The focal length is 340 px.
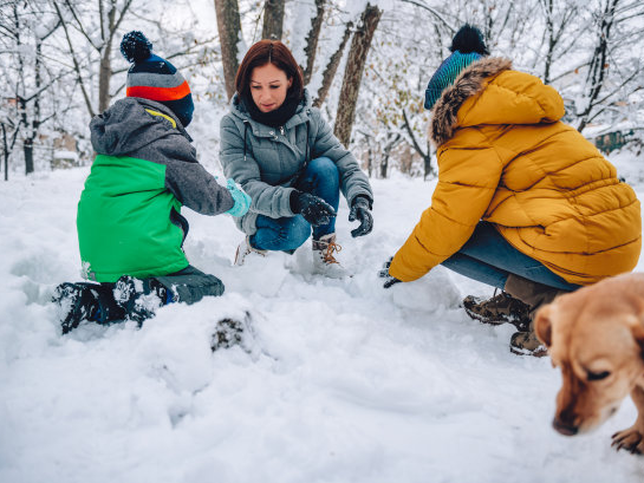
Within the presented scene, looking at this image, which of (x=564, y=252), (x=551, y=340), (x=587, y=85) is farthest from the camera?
(x=587, y=85)

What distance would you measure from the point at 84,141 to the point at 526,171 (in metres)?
22.9

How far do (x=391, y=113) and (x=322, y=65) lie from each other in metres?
5.90

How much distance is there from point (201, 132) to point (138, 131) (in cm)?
1297

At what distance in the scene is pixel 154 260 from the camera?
5.27ft

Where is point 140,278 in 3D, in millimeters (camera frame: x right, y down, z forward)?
(-861, 173, 1597)

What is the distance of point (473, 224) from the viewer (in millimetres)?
1683

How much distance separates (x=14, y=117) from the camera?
937 cm

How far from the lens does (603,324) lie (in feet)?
2.51

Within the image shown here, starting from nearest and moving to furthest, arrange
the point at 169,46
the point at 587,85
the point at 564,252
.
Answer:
1. the point at 564,252
2. the point at 587,85
3. the point at 169,46

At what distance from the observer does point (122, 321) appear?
5.17 feet

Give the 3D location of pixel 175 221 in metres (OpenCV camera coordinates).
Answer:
(-0.79, -0.11, 1.82)

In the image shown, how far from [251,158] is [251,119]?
10.0 inches

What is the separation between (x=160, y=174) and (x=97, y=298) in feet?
2.17

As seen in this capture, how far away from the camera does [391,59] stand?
806 centimetres

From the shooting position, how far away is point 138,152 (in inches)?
62.6

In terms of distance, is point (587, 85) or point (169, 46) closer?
point (587, 85)

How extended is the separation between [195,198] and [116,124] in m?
0.47

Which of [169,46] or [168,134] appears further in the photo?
[169,46]

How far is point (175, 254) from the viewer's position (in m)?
1.68

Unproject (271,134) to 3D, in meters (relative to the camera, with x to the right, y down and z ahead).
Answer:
(-0.34, -0.73, 2.29)

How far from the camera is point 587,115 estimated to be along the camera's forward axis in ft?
23.5
